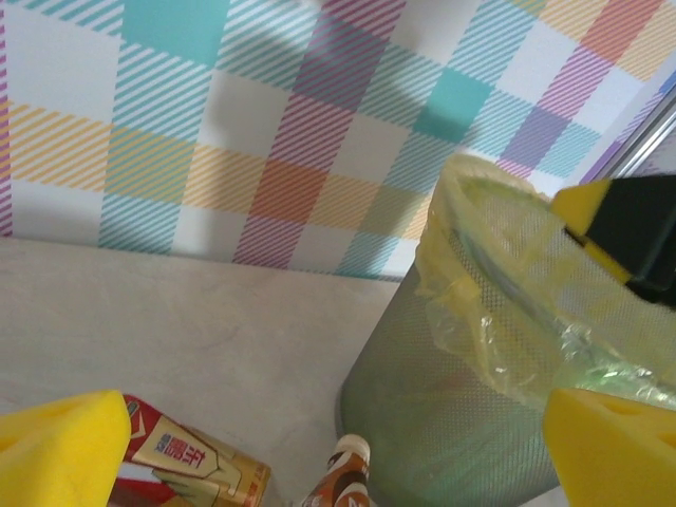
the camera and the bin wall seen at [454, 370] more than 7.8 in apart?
yep
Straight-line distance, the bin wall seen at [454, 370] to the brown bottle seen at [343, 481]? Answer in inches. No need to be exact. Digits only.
5
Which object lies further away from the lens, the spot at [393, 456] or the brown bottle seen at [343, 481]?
spot at [393, 456]
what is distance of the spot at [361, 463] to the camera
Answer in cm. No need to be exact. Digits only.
36
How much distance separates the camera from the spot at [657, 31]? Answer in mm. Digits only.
570
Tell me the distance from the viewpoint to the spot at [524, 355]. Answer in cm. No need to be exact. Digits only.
26
